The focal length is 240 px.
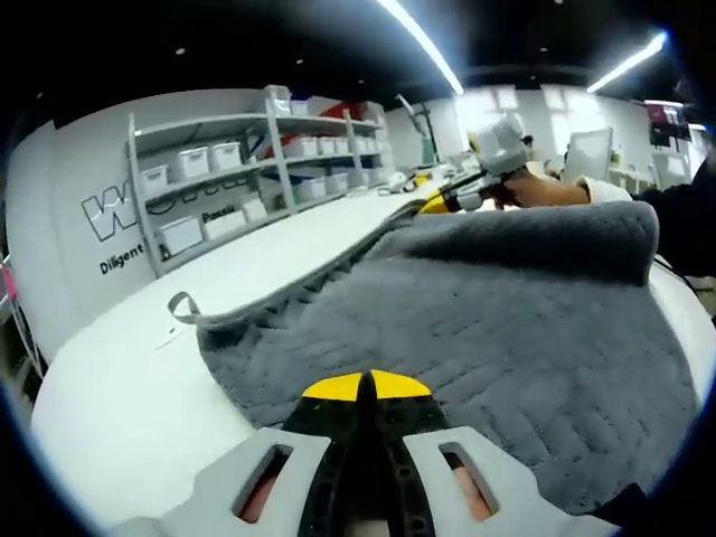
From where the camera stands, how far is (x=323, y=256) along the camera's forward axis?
37.5 cm

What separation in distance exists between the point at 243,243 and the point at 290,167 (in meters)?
2.816

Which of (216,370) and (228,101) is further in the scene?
(228,101)

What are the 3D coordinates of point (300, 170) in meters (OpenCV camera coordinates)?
(-0.940, -1.479, 3.303)

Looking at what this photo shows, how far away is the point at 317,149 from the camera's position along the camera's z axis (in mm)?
2804

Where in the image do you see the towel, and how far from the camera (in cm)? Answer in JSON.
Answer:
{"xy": [492, 324], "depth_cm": 14.4}

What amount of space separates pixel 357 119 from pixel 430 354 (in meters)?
5.285

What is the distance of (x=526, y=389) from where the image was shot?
86mm

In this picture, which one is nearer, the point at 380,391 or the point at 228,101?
the point at 380,391

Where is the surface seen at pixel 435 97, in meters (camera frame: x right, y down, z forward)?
(1.833, -4.258, 4.611)

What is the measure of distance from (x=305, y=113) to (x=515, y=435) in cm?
336.2

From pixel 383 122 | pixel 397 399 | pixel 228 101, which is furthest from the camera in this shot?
pixel 383 122

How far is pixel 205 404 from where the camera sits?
0.398 ft

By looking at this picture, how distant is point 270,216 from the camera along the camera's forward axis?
2.321m

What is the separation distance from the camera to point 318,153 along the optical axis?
2823 mm

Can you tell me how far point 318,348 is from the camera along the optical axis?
15.5cm

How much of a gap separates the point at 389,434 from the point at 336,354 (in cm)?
8.7

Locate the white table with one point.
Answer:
(124,392)

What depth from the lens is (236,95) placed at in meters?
2.195
